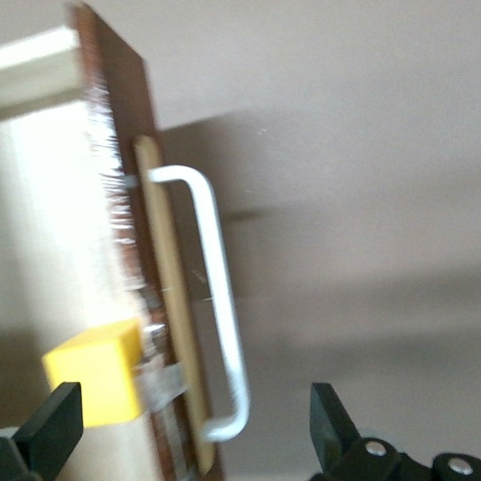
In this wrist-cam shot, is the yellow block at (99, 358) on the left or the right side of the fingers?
left
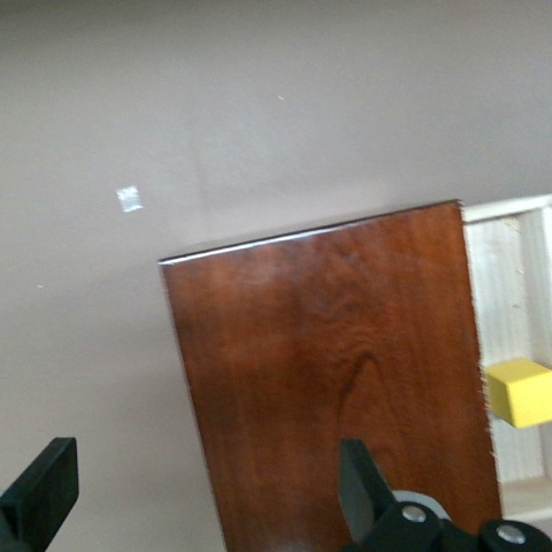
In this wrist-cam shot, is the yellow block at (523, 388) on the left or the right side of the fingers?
right
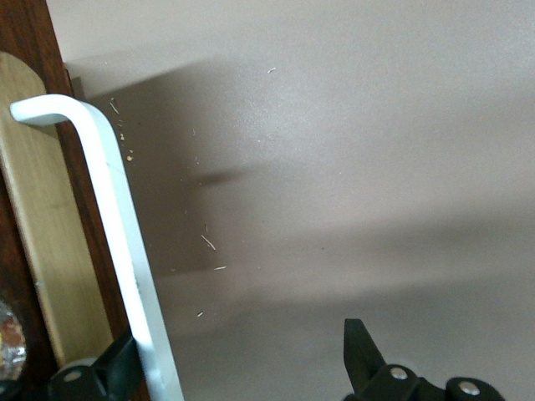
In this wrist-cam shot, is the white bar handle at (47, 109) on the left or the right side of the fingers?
left
